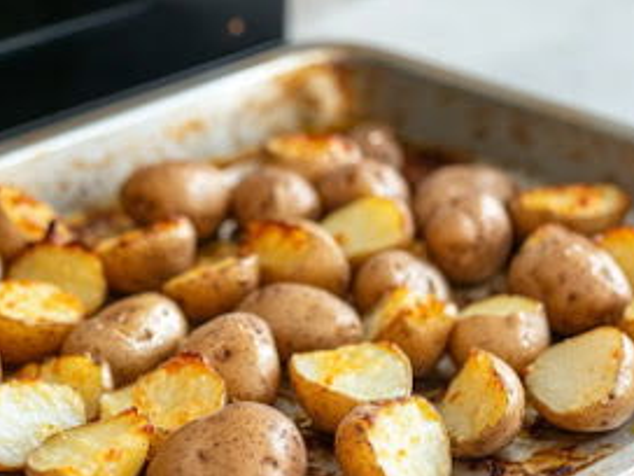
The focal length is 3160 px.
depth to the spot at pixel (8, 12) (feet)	4.8
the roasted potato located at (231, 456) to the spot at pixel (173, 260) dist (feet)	0.7
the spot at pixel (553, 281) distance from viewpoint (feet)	4.2
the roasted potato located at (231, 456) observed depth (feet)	3.7
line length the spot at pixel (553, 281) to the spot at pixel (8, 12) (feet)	1.0
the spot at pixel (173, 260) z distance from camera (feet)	4.4
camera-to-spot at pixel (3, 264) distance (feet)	4.4
